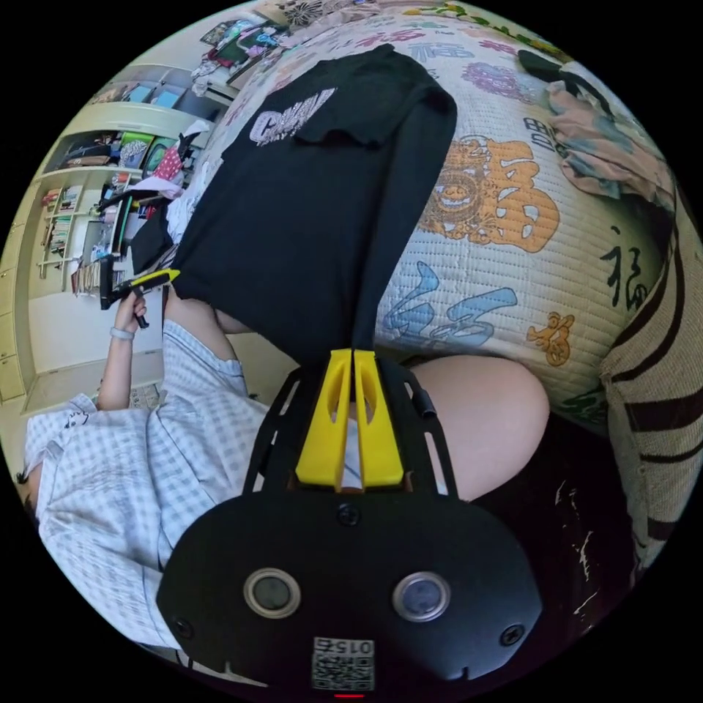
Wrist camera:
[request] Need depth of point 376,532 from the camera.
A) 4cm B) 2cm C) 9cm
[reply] A)
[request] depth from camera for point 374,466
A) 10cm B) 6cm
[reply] B)
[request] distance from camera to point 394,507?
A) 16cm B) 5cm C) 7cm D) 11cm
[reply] B)
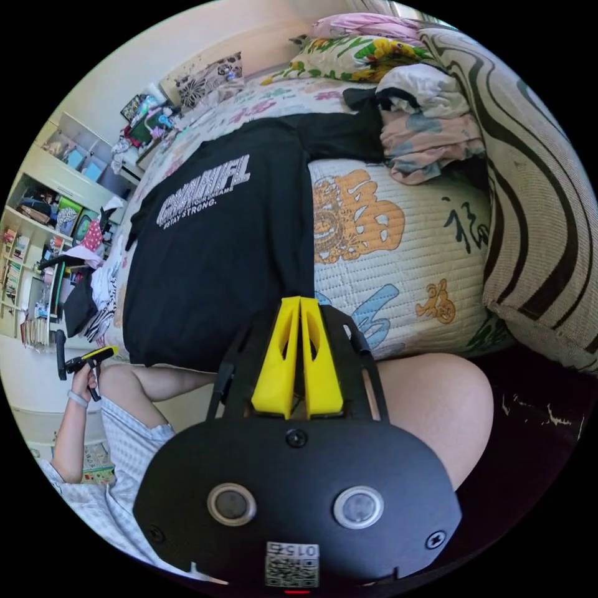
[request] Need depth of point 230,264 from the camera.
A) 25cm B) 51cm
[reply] A)
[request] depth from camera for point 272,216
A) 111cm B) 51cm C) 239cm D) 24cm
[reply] D)
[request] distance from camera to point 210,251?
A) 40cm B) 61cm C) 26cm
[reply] C)
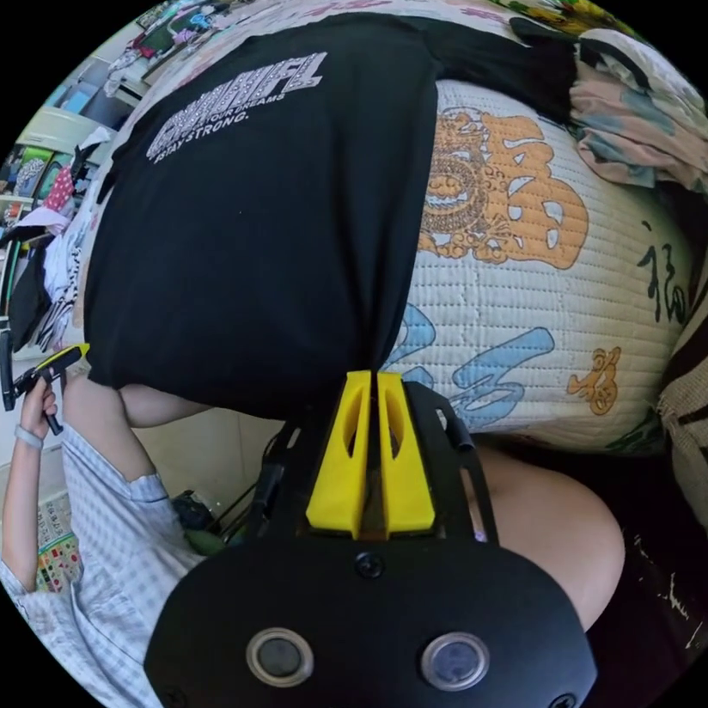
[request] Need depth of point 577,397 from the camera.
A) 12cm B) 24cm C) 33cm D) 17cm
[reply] A)
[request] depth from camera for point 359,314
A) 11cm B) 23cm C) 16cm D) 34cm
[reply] C)
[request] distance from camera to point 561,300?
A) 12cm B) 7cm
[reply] A)
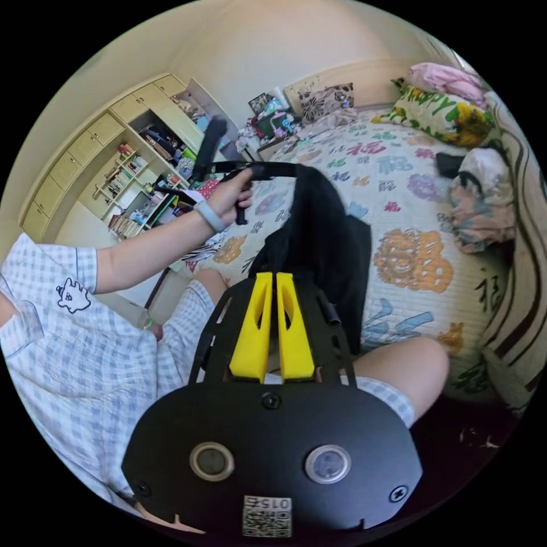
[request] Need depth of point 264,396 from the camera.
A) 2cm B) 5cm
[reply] B)
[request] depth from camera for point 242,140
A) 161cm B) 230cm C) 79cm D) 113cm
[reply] A)
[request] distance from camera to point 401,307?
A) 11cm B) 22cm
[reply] B)
